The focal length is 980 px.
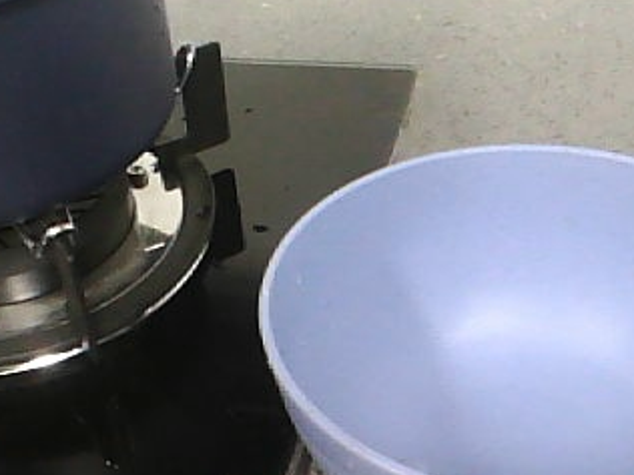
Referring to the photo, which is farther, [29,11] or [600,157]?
[600,157]

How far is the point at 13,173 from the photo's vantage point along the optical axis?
12.59 inches

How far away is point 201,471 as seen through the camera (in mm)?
321

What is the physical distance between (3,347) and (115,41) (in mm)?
121

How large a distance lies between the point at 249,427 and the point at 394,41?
29.2cm

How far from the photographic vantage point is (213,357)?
1.193 ft

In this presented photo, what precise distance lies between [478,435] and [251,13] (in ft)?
1.161

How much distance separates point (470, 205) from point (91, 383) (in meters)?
0.150

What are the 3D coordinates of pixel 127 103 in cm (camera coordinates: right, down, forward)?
(-6.7, -4.7, 34.4)

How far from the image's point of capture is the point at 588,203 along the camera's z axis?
1.106 feet

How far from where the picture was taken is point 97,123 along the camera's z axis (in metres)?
0.333

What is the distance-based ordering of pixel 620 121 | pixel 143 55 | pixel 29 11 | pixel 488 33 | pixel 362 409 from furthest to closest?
pixel 488 33, pixel 620 121, pixel 143 55, pixel 362 409, pixel 29 11

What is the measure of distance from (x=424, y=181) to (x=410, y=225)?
1.6cm

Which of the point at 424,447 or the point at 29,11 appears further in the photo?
the point at 424,447

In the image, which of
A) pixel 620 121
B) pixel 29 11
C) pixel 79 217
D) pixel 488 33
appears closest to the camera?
pixel 29 11

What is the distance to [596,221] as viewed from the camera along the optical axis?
338mm

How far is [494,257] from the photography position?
0.352 m

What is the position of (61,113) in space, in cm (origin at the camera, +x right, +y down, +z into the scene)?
(-8.4, -4.1, 32.0)

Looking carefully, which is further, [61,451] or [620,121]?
[620,121]

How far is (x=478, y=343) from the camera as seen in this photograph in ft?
1.153

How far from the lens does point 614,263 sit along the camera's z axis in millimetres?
339

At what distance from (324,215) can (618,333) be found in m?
0.107

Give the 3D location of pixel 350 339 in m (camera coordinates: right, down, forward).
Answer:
(0.011, 0.034, 0.327)
